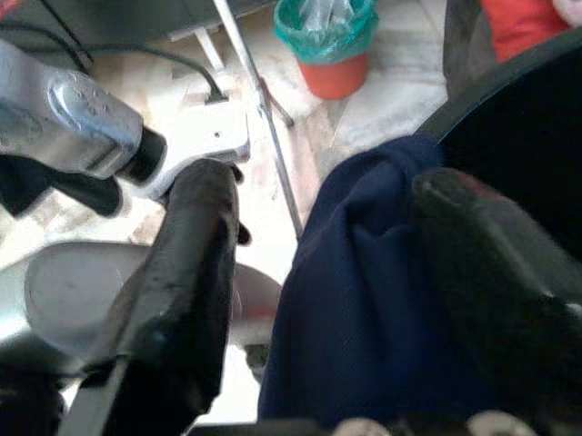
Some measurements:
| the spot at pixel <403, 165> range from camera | 11.0 centimetres |
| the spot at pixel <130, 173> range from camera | 28.3 centimetres |
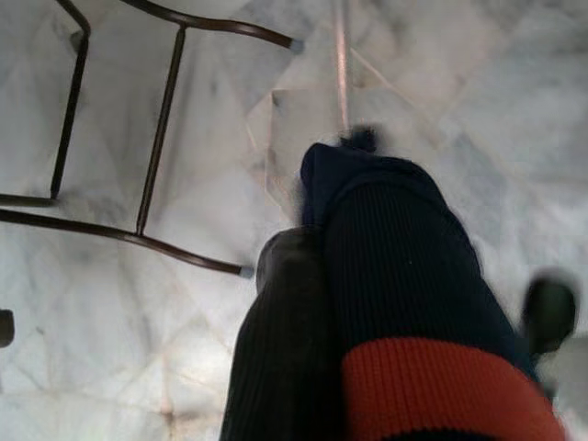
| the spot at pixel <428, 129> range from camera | 62.8 centimetres |
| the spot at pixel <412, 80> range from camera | 63.8 centimetres |
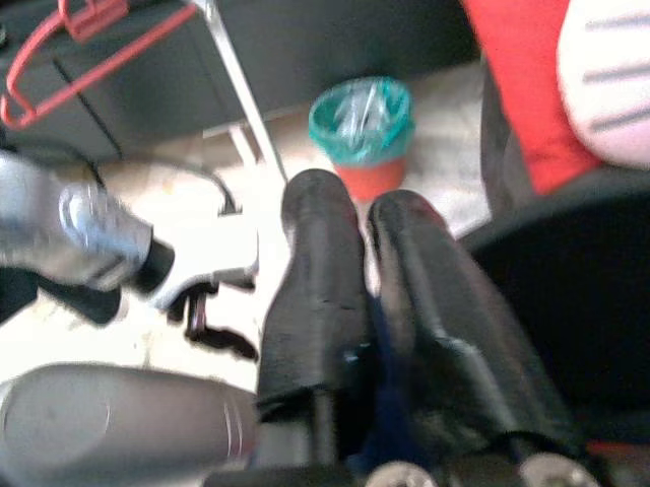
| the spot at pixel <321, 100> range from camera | 105.4 centimetres |
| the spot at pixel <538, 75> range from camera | 49.1 centimetres |
